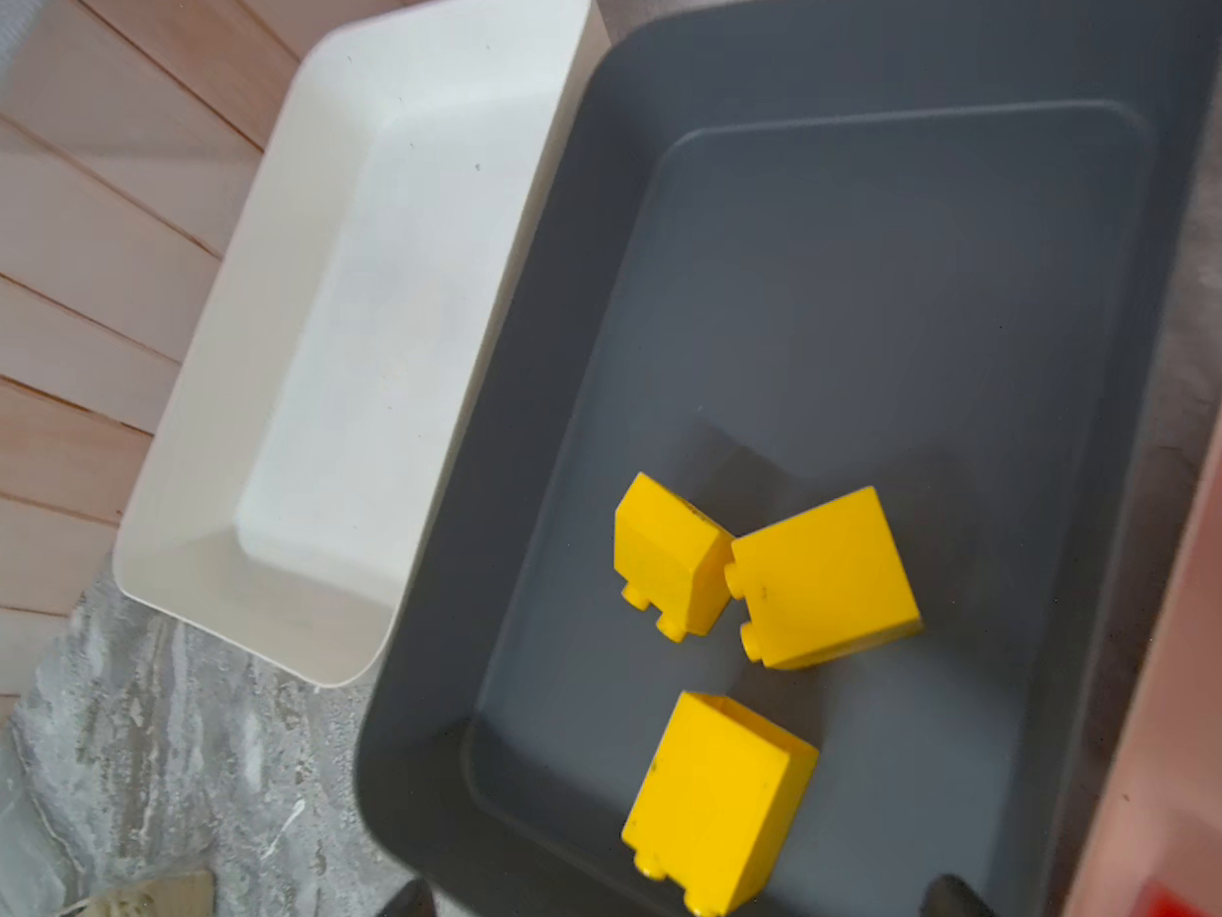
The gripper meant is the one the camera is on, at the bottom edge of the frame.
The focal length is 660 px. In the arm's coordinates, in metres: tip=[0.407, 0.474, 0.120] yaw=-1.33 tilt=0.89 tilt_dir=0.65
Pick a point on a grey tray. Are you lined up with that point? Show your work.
Grey tray: at (905, 314)
Spot straight below the gripper: (829, 847)
Error right in the picture ≈ 0.037 m
Error up in the picture ≈ 0.144 m
Picture right, in the arm's axes = (cos(yaw), sin(yaw)) = (cos(-1.33), sin(-1.33)) = (0.238, -0.971)
Picture up, in the arm's axes = (-sin(yaw), cos(yaw)) = (0.971, 0.238)
Move = error right · picture right + error up · picture up = 0.037 · (0.238, -0.971) + 0.144 · (0.971, 0.238) = (0.149, -0.002) m
Target = tip + move = (0.407, 0.474) + (0.149, -0.002) = (0.556, 0.472) m
Length of the move = √(0.149² + (-0.002)²) = 0.149 m
Lined up (within 0.02 m)? 0.149 ≥ 0.02, so no
